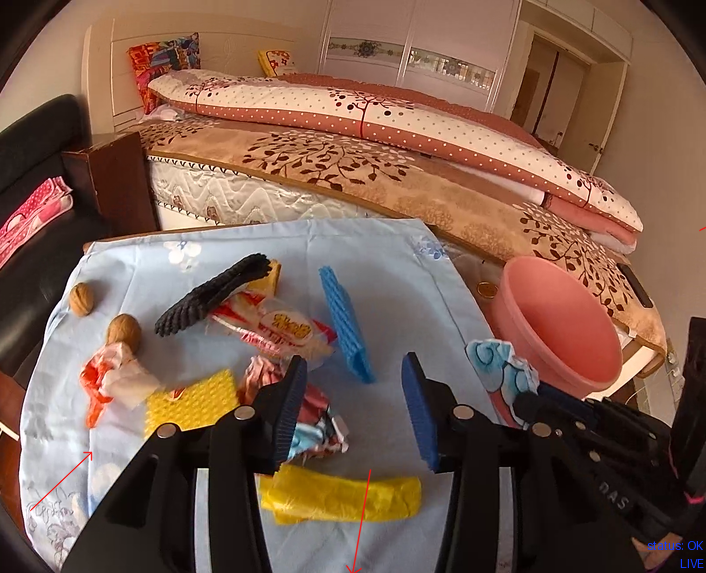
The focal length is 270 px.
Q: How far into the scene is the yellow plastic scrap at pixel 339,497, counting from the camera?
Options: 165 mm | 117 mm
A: 117 mm
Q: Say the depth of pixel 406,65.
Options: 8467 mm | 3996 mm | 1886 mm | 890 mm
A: 1886 mm
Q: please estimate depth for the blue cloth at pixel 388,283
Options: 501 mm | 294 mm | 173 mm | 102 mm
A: 294 mm
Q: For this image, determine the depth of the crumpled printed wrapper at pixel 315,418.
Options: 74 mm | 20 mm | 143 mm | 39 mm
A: 143 mm
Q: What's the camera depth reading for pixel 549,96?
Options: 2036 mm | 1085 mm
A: 2036 mm
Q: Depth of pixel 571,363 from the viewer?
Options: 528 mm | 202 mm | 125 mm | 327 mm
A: 327 mm
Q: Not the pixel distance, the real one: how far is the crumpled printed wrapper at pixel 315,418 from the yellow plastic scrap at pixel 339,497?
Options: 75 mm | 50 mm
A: 50 mm
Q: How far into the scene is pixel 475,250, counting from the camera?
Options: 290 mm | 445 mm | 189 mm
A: 445 mm
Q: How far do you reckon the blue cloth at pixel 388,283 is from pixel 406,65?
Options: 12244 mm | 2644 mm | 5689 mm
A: 2644 mm
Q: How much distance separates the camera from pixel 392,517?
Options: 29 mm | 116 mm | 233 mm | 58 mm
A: 116 mm
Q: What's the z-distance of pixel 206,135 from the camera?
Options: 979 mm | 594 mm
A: 594 mm
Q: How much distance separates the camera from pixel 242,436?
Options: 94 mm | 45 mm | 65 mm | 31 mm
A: 65 mm
